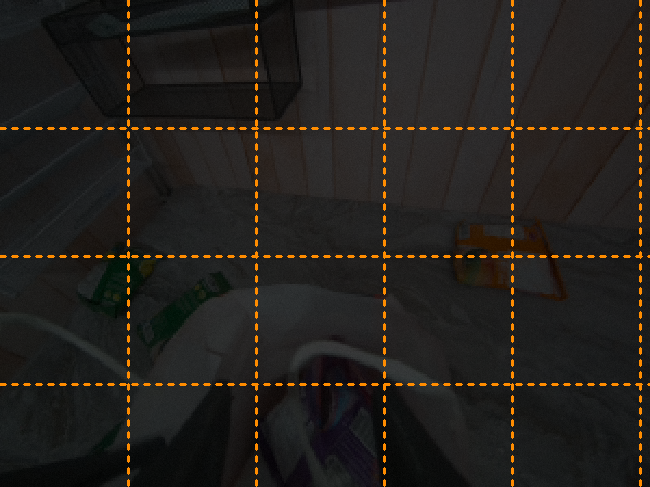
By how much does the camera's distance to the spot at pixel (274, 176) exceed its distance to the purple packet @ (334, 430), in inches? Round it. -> 16 inches
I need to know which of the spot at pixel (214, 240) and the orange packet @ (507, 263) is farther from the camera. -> the spot at pixel (214, 240)
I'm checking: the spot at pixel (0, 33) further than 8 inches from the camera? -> yes
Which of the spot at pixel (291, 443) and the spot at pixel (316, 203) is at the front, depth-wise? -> the spot at pixel (291, 443)
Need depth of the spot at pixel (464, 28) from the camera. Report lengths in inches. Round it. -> 15 inches
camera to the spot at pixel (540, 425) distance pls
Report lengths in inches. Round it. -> 14 inches
